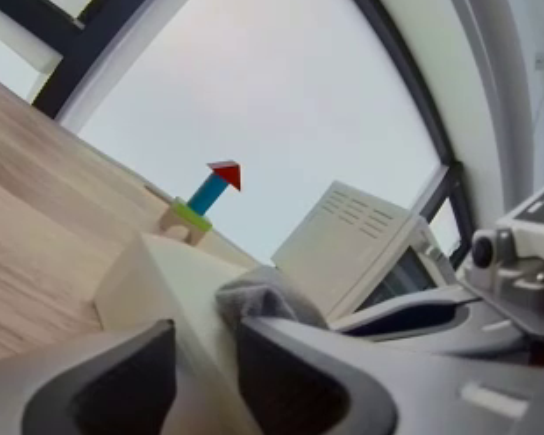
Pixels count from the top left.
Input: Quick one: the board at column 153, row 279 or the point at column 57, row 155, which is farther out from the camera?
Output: The point at column 57, row 155.
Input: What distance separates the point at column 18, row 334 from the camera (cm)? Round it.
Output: Approx. 8 cm.
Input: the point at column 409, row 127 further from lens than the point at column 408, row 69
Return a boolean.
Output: True
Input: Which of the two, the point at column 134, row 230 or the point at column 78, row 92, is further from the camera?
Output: The point at column 78, row 92.
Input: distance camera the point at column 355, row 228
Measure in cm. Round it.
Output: Approx. 53 cm.
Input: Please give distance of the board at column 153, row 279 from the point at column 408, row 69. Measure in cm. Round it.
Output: Approx. 133 cm.
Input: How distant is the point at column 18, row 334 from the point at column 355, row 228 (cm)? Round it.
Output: Approx. 53 cm.
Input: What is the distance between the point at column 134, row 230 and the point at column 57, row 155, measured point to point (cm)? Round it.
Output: Approx. 14 cm.
